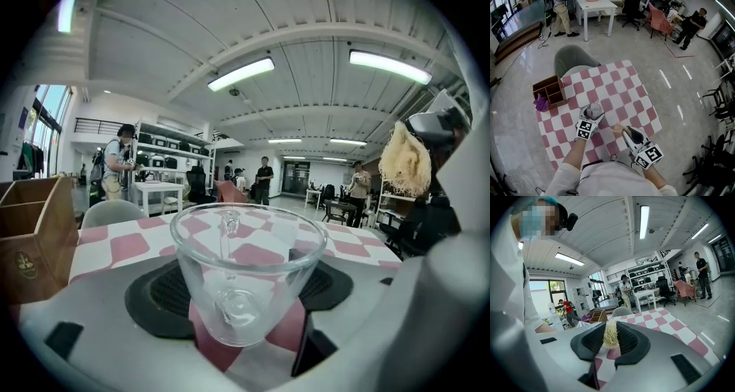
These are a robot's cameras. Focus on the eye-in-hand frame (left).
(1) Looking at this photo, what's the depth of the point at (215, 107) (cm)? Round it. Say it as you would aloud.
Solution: two hundred sixty-nine centimetres
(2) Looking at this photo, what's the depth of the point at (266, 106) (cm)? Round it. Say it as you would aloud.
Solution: two hundred fifty-four centimetres
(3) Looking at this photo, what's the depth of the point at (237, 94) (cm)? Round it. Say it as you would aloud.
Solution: one hundred seventy-four centimetres
